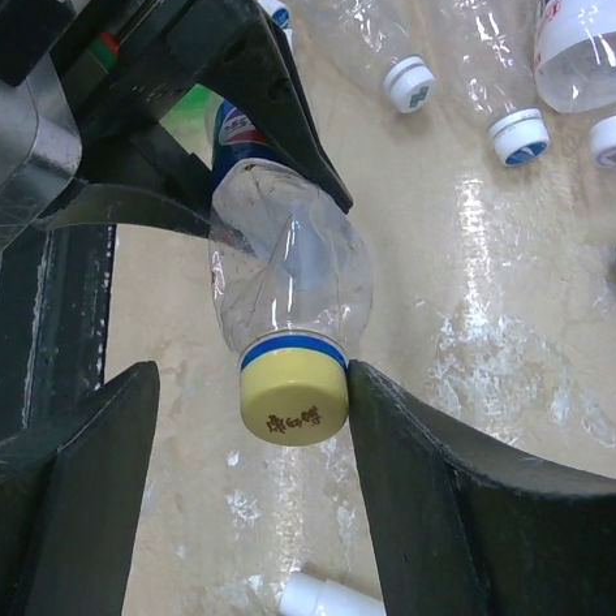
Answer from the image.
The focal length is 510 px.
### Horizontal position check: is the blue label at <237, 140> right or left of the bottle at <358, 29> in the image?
left

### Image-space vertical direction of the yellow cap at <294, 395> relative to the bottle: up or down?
down

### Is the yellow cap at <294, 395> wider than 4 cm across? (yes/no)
no

